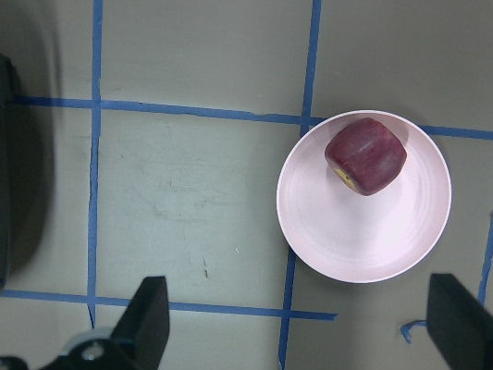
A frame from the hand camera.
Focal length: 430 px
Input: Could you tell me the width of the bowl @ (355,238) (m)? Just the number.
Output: 0.20
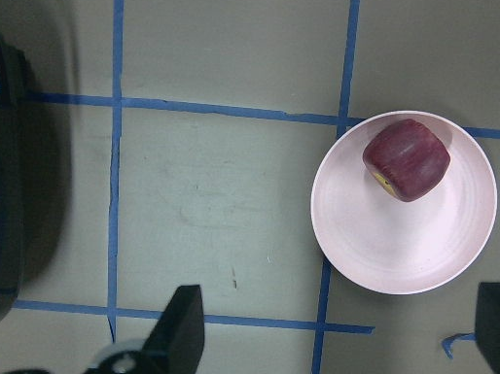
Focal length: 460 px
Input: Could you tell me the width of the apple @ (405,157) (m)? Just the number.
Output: 0.07
